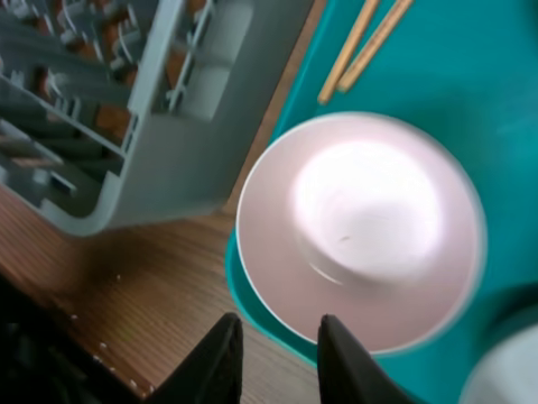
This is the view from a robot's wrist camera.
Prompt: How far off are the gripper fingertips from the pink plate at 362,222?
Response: Approx. 5.3 in.

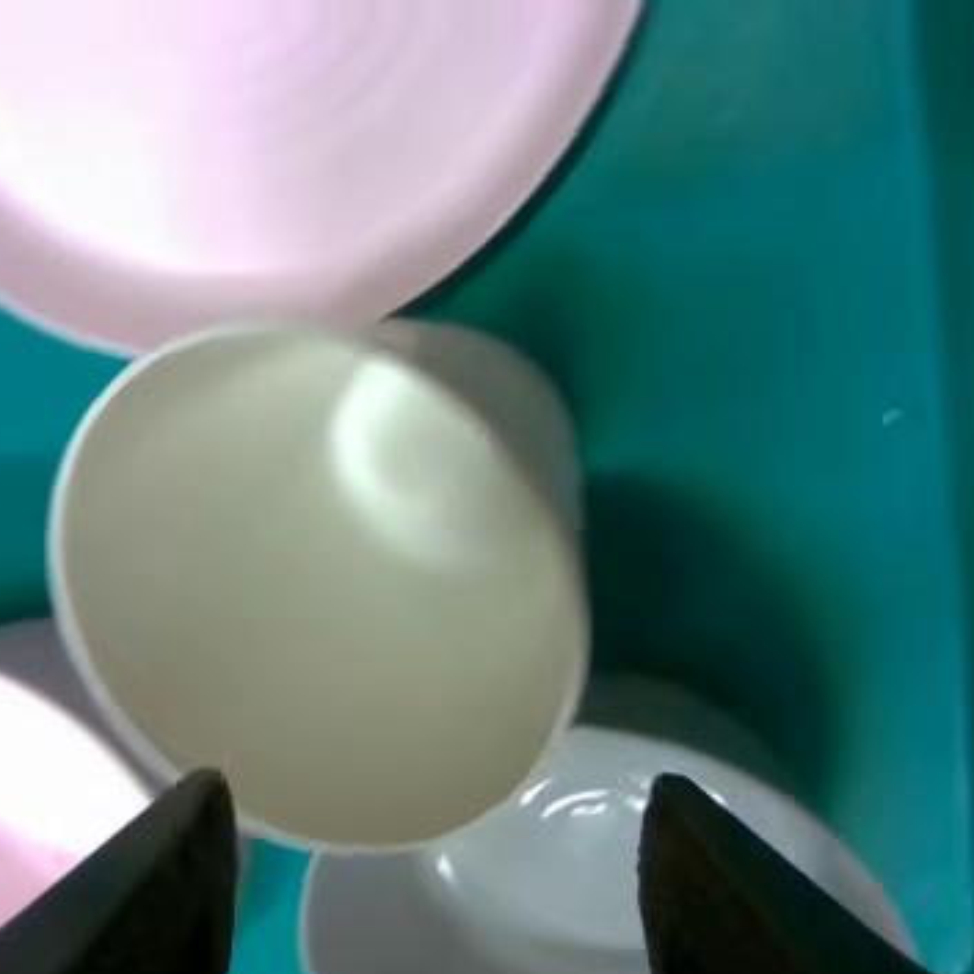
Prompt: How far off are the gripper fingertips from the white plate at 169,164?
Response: Approx. 6.2 in.

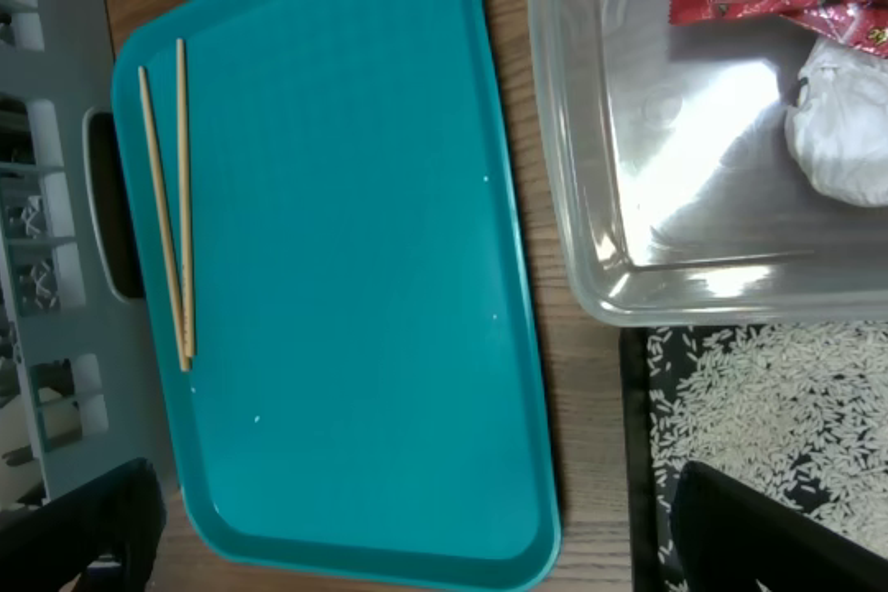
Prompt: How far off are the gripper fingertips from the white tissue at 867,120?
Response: Approx. 9.1 in.

